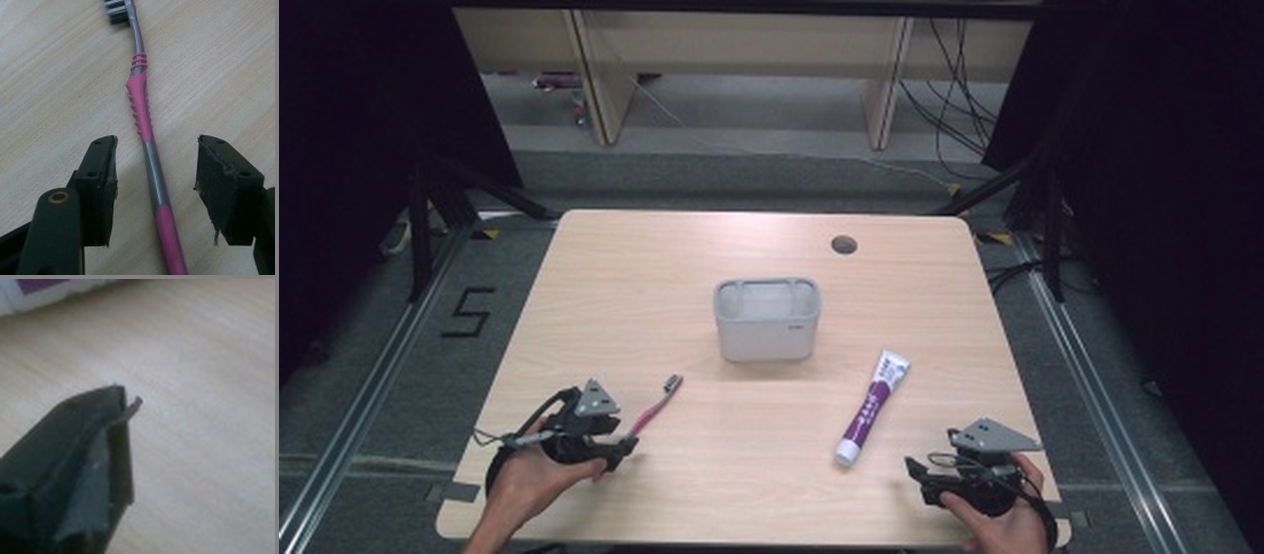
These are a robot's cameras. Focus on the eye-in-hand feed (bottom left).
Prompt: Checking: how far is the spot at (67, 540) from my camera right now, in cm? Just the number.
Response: 7.6

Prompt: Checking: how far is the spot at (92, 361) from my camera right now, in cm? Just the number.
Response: 16.1

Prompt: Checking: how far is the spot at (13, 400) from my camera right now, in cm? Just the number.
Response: 16.0

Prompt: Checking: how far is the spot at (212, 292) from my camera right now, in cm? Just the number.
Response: 16.3

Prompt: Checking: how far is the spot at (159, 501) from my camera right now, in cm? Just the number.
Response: 13.9

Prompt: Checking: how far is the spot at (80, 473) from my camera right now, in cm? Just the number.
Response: 8.0

